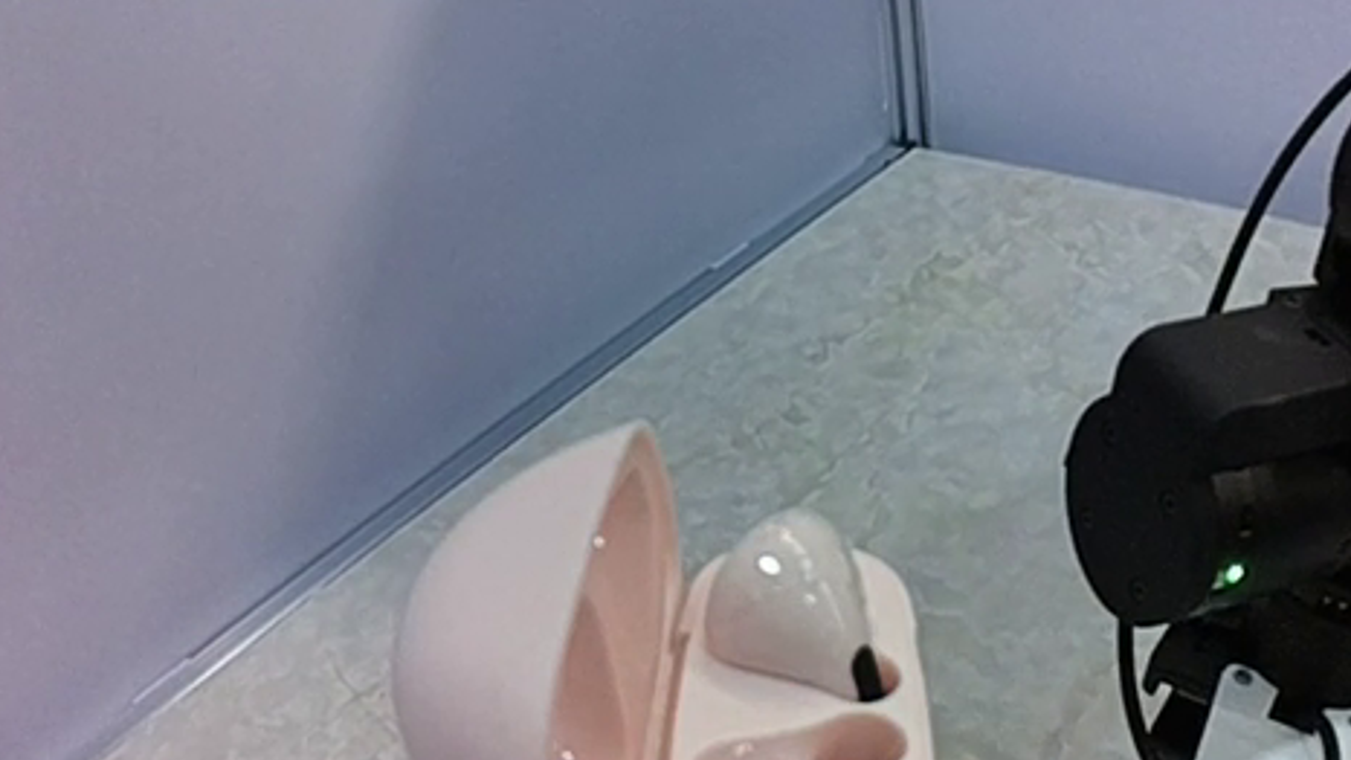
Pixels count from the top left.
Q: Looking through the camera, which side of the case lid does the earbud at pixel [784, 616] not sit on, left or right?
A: Left
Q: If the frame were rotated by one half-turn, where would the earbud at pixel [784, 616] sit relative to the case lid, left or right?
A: Left
